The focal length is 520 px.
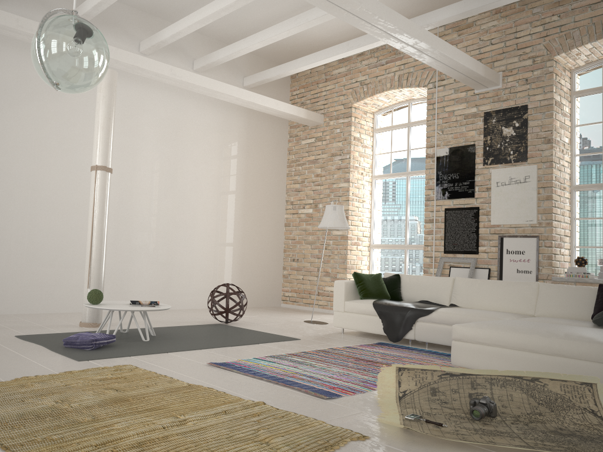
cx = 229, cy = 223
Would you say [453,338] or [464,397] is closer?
[464,397]

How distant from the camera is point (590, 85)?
282 inches

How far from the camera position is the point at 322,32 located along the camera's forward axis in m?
8.89

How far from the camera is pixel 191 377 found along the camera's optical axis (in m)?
3.82

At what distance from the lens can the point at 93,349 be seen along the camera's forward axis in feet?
15.3

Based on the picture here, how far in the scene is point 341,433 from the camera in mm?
2696

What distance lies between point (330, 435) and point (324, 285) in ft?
22.9

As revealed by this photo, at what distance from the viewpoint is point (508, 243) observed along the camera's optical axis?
7.13m

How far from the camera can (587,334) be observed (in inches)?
150

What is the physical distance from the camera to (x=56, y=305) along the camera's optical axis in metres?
7.42

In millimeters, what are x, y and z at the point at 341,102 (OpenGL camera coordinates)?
(2052, 2208, -9559)

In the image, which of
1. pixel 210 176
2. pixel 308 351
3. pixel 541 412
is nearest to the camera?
pixel 541 412

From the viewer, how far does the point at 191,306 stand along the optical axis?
8920mm

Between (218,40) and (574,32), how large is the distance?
5417 millimetres

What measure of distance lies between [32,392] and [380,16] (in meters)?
4.87

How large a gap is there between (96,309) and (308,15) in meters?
4.71

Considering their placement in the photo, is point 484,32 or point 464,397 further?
point 484,32

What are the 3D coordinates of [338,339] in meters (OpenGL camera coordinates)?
(1.28, -1.36, -6.14)

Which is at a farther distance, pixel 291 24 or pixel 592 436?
pixel 291 24

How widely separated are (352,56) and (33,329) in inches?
279

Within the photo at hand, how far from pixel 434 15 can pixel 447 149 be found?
2.01 metres

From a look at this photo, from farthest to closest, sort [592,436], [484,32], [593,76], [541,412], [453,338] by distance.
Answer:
[484,32]
[593,76]
[453,338]
[541,412]
[592,436]

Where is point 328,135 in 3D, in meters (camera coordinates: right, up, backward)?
(1.85, 1.63, -9.73)
